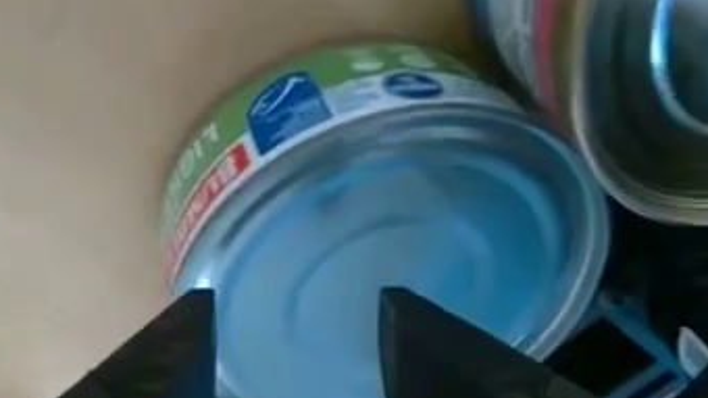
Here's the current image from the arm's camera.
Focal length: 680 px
pixel 298,205 distance to camera (centimetres):
10.8
pixel 155,265 distance to camera (centimetres):
14.6
pixel 427,205 distance to camera (centimetres):
11.7
pixel 384,201 distance to camera (centimetres):
11.3
